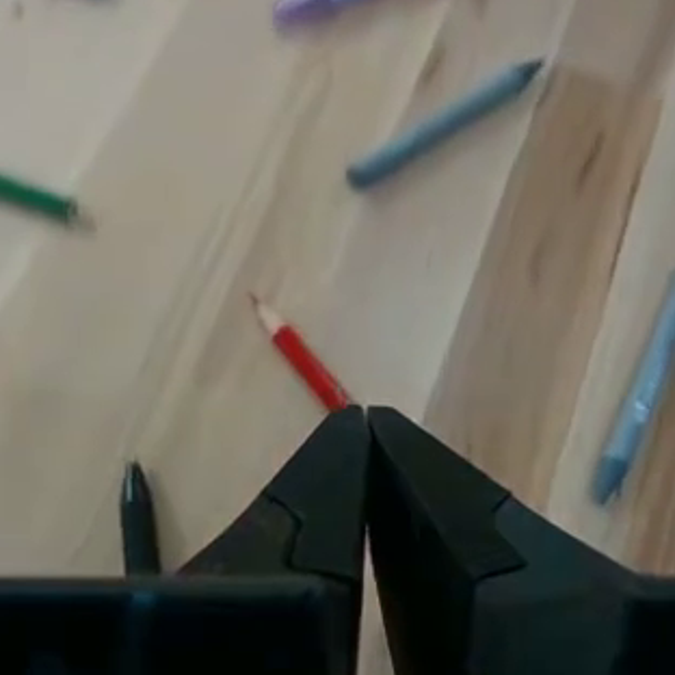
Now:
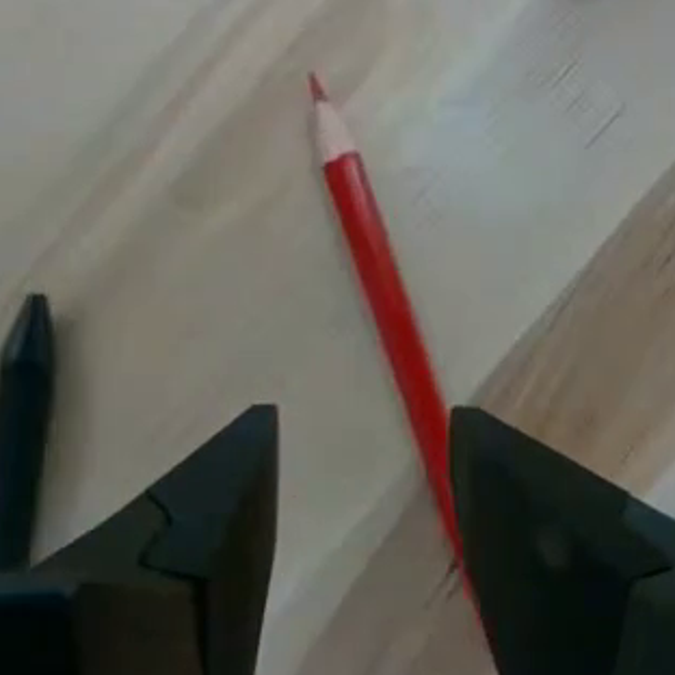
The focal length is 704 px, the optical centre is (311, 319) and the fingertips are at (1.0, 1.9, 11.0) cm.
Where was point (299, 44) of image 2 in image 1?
[238, 280]
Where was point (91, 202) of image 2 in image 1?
[150, 398]
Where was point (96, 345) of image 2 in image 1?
[174, 481]
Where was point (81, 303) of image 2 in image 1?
[159, 459]
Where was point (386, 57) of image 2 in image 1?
[287, 270]
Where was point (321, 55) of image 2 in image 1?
[252, 281]
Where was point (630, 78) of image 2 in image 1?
[429, 236]
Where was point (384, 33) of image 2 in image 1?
[282, 260]
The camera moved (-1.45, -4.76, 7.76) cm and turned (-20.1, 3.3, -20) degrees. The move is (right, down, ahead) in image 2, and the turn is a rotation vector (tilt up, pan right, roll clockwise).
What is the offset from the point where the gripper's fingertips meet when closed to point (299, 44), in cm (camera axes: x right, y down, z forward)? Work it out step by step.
Match in image 1: (238, 280)
Lens distortion: small
Corrected for the turn = (238, 280) rotated by (20.1, -3.3, 20) degrees = (254, -13)
Shift in y = -13 − 44 = -57 px
Pixels from centre = -13 − 319 = -332 px
Depth = (focal length × move down − pixels from centre × move ahead) / shift = (704 × (-4.76) − (-332) × 7.76) / (-57) = (-3351.04 − (-2576.32)) / (-57) = -774.72 / (-57) = 13.6 cm
Right of the camera = (x − centre x) × depth / focal length = (299 − 311) × 13.6 / 704 = -0.2 cm
Down from the camera = (y − centre y) × depth / focal length = (44 − 319) × 13.6 / 704 = -5.3 cm
From the fingertips = (right, down, depth) − fingertips = (-0.2, -5.3, 13.6) − (1.0, 1.9, 11.0) = (-1.2, -7.2, 2.6) cm
Would closing now pinch that exact spot? no
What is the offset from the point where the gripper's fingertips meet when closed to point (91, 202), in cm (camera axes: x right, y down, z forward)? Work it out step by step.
Match in image 1: (150, 398)
Lens distortion: small
Corrected for the turn = (150, 398) rotated by (20.1, -3.3, 20) degrees = (126, 80)
Shift in y = 80 − 202 = -122 px
Pixels from centre = 80 − 319 = -239 px
Depth = (focal length × move down − pixels from centre × move ahead) / shift = (704 × (-4.76) − (-239) × 7.76) / (-122) = (-3351.04 − (-1854.64)) / (-122) = -1496.4 / (-122) = 12.3 cm
Right of the camera = (x − centre x) × depth / focal length = (91 − 311) × 12.3 / 704 = -3.8 cm
Down from the camera = (y − centre y) × depth / focal length = (202 − 319) × 12.3 / 704 = -2.0 cm
From the fingertips = (right, down, depth) − fingertips = (-3.8, -2.0, 12.3) − (1.0, 1.9, 11.0) = (-4.8, -3.9, 1.3) cm
Would closing now pinch that exact spot? no
